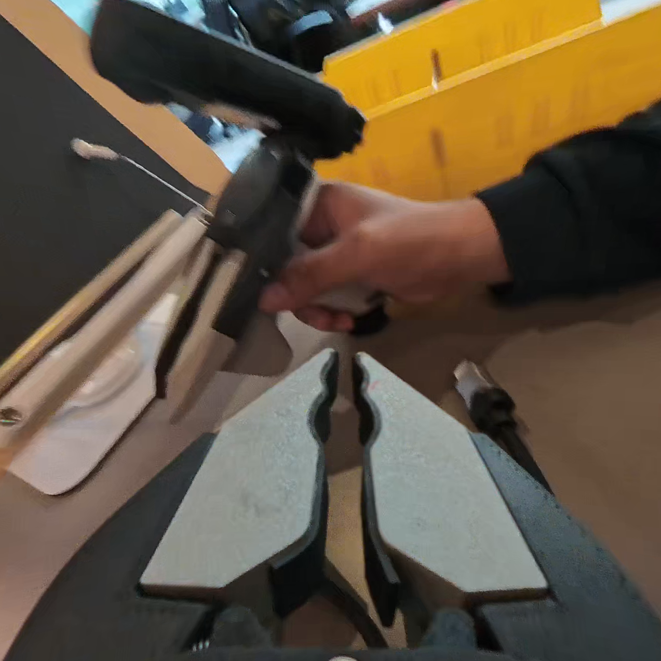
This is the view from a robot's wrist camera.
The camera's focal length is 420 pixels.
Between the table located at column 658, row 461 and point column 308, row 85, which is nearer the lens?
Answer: the table located at column 658, row 461
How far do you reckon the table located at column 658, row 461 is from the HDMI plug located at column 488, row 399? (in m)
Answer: 0.075 m
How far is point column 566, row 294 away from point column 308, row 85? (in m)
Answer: 0.187 m
